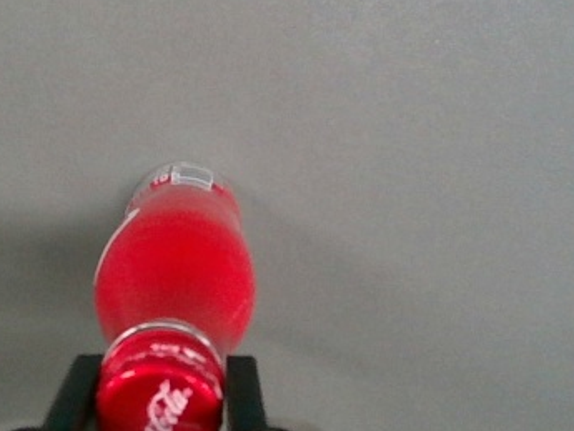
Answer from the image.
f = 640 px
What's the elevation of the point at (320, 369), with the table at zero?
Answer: 0.000 meters.
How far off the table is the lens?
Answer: 0.296 meters.
